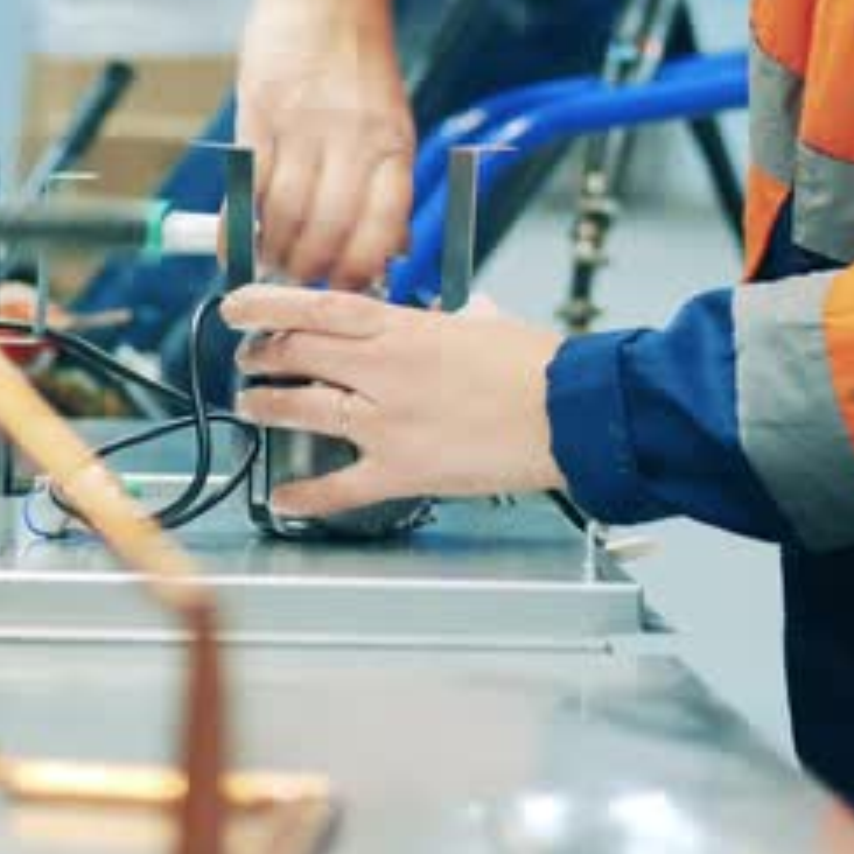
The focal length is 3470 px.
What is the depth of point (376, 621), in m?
1.664
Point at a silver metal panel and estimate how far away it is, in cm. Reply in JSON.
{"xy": [246, 572], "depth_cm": 170.6}
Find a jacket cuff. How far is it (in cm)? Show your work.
Position in the image: (596, 428)
Edge pixels: (575, 337), (617, 523)
Size in pixels = √((617 - 575)² + (523 - 337)²) = 191 px
Actual size ≈ 9.0 cm
Distance from the camera = focal length × actual size / size in pixels = 3470 × 9.0 / 191 = 163.5 cm
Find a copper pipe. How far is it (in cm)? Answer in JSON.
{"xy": [33, 425], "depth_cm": 118.5}
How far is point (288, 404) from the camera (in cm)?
171.1
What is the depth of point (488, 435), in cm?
165.5
